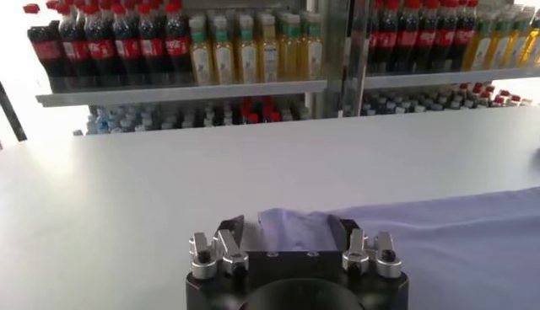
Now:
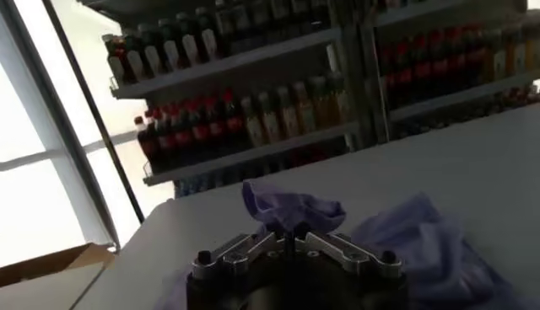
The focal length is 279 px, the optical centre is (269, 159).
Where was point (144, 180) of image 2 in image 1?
[38, 98]
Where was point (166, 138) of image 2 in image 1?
[75, 45]
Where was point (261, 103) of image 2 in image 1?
[216, 29]
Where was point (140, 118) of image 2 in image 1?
[35, 7]
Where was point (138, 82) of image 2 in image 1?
out of view
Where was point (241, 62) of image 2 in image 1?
out of view
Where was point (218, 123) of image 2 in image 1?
[154, 42]
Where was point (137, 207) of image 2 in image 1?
[23, 133]
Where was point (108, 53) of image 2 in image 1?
out of view
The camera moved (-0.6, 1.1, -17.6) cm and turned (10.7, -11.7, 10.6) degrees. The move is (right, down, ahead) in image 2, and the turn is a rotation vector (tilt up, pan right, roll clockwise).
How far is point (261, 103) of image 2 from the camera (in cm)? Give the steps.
Match in image 1: (216, 29)
Lens distortion: small
Corrected for the turn = (216, 29) rotated by (-10.7, 11.7, -10.6) degrees = (258, 96)
Shift in y = 96 - 103 = -7 px, too small to triangulate
Depth ~ 109.1 cm
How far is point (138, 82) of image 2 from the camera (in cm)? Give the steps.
Match in image 1: out of view, so can't triangulate
Depth ~ 106.6 cm
